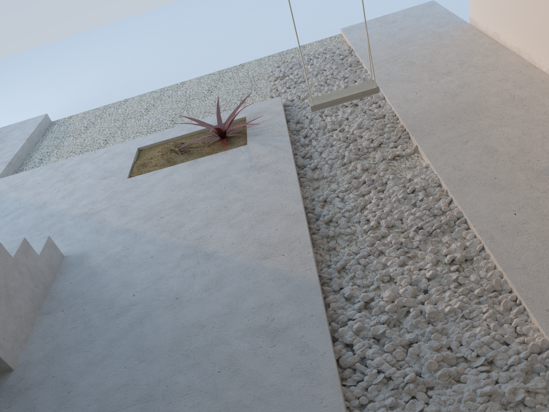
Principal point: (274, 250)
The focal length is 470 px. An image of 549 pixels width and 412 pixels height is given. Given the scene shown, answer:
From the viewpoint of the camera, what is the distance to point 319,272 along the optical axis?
257cm

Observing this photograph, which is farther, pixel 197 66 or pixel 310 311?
pixel 197 66

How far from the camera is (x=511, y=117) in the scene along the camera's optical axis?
122 inches

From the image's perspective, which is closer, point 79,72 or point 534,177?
point 534,177

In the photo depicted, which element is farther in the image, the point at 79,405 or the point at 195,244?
the point at 195,244

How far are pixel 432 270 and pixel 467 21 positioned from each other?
5629 millimetres

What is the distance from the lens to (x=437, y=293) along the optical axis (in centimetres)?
219

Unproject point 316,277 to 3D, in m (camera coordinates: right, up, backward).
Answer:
(0.21, -0.13, -2.38)

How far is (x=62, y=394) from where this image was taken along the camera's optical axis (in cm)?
224

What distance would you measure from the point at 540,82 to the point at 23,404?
12.4 feet

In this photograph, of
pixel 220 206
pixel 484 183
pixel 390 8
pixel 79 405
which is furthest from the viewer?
pixel 390 8

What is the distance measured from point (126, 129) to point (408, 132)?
3.04 m

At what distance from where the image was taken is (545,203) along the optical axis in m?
2.42

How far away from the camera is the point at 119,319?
2.54 metres

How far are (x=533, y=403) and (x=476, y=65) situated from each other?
3025mm

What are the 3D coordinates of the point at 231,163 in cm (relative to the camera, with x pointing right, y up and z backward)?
(-32, 65, -355)

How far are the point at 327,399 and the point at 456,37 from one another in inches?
153

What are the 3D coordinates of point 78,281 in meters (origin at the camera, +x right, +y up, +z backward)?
(-1.21, -0.19, -2.91)

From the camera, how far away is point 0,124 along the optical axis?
29.1 feet

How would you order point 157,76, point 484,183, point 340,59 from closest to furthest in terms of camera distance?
1. point 484,183
2. point 340,59
3. point 157,76

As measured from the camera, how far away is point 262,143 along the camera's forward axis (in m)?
3.66

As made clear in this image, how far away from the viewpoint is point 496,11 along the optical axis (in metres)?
3.94

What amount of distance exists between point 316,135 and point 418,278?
1.82 m
